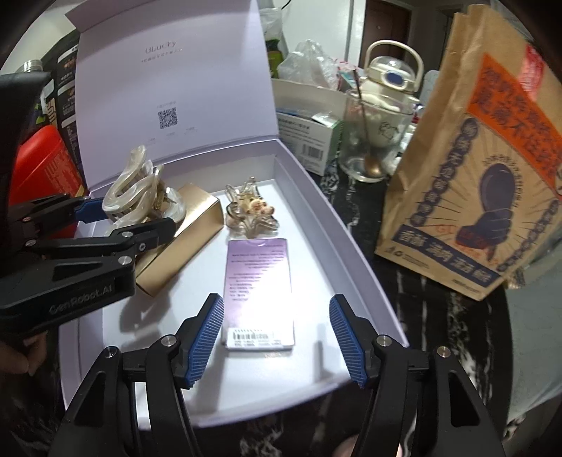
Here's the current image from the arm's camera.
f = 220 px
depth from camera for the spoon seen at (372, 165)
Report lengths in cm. 25.6 cm
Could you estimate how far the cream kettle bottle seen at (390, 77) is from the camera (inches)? 8.3 in
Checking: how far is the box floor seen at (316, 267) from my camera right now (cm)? 18.3 cm
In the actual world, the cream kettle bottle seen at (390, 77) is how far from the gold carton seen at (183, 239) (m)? 0.335 m
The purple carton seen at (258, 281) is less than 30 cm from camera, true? yes
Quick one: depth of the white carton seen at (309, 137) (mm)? 235 mm
